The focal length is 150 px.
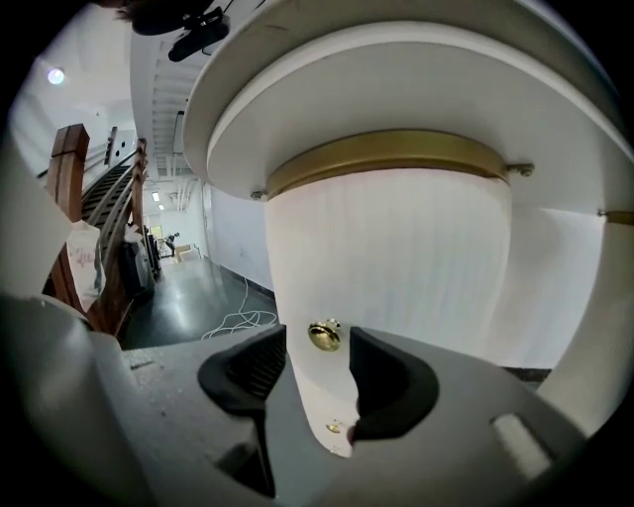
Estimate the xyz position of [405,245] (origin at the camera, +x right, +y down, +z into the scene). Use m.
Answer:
(0.060, -0.006, 0.095)

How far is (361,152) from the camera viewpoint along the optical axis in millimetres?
94

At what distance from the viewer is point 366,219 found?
4.04 inches

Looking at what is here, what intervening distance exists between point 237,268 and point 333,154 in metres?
2.021

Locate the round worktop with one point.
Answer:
(396, 89)

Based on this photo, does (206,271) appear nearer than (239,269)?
No

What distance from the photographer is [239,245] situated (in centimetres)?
160.2

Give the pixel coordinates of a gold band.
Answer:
[396, 149]

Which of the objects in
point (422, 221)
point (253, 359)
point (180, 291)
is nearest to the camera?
point (253, 359)

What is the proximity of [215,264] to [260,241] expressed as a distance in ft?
7.072

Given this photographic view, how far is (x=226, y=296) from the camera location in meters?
1.430

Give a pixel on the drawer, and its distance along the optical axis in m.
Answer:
(387, 258), 0.100 m

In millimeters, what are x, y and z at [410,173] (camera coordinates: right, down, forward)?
(62, -54, 84)

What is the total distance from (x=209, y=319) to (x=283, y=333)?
4.554 feet

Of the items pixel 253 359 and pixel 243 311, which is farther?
pixel 243 311

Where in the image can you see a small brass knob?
(324, 335)

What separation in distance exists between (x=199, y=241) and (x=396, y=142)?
16.486 ft

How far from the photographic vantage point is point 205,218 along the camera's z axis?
2693 millimetres

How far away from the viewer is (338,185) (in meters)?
0.107

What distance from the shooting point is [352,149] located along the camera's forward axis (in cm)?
9.6

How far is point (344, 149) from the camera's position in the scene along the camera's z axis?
0.098m
